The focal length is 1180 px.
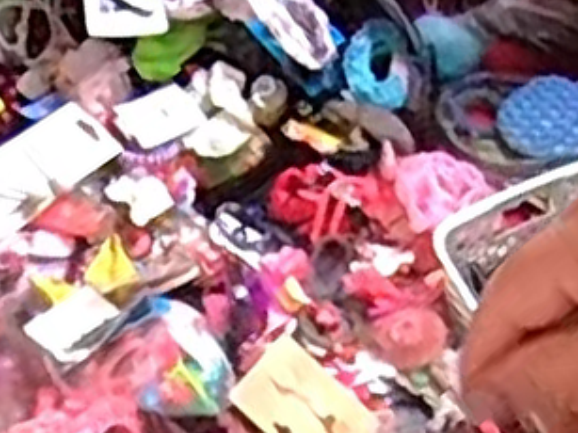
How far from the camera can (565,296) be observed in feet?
1.064

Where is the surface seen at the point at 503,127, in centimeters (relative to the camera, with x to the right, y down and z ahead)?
(20.3, -8.4, 111.0)

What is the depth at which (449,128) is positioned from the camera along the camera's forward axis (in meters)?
1.089

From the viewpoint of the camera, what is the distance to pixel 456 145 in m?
1.067

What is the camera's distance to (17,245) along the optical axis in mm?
914

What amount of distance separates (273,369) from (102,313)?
0.422 ft

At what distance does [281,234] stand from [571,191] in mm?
261

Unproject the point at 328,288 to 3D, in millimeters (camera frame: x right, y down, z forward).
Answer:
(33, 60, 978)

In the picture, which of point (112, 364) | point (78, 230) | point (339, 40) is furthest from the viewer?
point (339, 40)

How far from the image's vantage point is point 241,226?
1000 mm

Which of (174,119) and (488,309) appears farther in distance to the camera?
(174,119)

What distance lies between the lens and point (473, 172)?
102.9cm

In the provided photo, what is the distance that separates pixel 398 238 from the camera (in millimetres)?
1003

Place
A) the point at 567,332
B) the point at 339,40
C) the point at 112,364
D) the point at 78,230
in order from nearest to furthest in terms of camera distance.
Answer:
the point at 567,332 < the point at 112,364 < the point at 78,230 < the point at 339,40

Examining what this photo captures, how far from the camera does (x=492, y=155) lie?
109.0 cm

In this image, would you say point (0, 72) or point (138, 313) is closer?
point (138, 313)

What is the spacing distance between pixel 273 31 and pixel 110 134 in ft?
0.533

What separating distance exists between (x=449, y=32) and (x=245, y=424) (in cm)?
45.3

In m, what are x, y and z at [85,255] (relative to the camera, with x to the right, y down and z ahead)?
(-0.156, 0.029, 0.914)

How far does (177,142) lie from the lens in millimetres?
979

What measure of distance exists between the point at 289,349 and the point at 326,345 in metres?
0.095

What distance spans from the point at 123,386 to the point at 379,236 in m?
0.288

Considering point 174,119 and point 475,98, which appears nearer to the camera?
point 174,119
